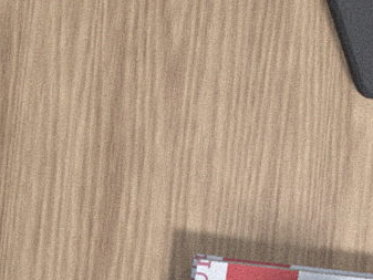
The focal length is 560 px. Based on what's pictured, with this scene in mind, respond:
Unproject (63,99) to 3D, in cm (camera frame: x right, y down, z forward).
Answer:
(-5.3, -1.8, 24.9)

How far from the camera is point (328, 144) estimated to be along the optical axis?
265mm

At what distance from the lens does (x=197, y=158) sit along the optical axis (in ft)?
0.843

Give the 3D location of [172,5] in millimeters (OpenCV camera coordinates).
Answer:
(-6, -60, 254)

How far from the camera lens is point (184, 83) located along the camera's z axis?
0.839 feet

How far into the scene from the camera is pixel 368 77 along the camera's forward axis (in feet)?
0.846

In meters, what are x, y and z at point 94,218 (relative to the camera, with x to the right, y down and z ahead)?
(-0.040, 0.035, 0.252)

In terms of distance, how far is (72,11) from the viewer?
0.817 feet

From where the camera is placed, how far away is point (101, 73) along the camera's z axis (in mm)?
251

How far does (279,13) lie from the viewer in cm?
26.0

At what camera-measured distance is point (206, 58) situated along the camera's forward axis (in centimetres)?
25.7

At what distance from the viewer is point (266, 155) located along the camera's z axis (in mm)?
261
